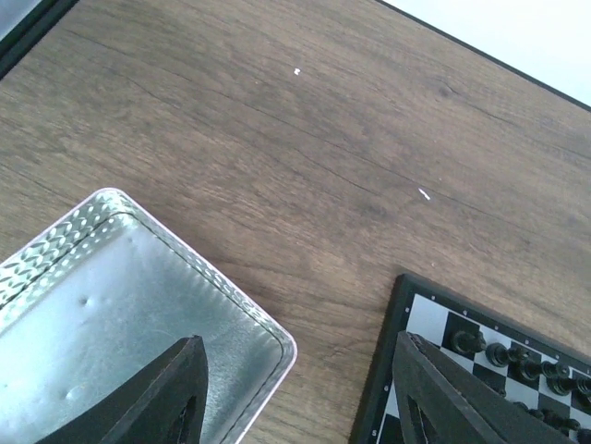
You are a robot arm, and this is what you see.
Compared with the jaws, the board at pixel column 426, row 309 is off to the right.
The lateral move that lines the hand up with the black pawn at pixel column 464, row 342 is 13.6 centimeters right.
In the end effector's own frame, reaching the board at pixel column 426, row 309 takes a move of 10.6 centimeters right, 12.0 centimeters down and 17.3 centimeters forward.
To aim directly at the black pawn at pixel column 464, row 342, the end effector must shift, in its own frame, down.
